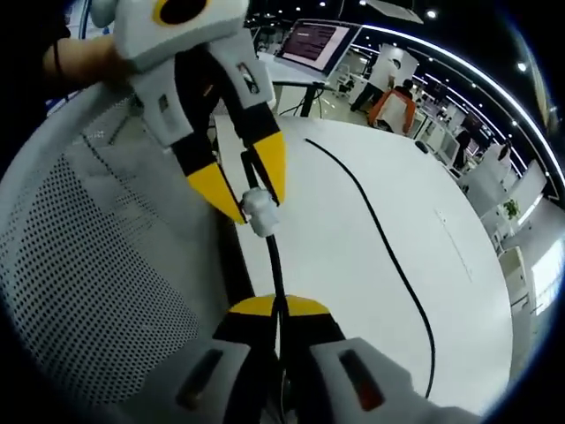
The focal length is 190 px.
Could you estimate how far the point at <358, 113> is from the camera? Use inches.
It's 133.4 in away.
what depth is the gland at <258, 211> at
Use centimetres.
It's about 11.8 cm away.
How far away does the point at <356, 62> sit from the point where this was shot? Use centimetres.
Maybe 346.6 cm.
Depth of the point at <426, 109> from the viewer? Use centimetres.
Its depth is about 239.7 cm.
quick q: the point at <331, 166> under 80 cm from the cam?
yes
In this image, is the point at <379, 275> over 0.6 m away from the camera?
no
